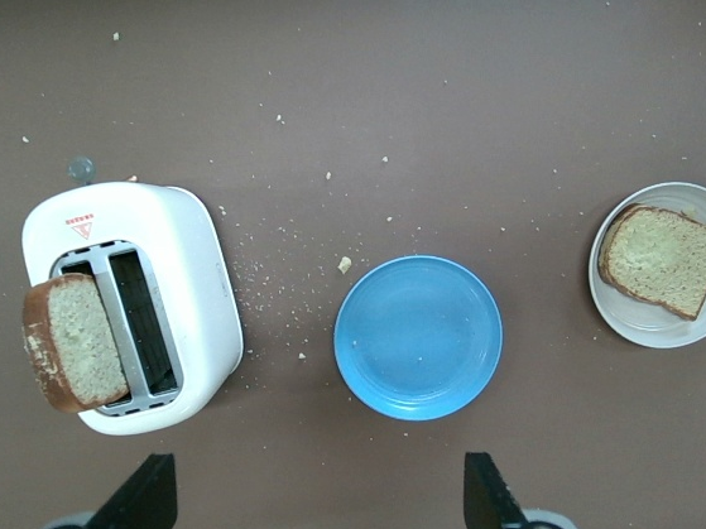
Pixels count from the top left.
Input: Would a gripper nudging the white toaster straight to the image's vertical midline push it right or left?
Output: right
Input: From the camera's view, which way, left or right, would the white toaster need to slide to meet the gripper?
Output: right
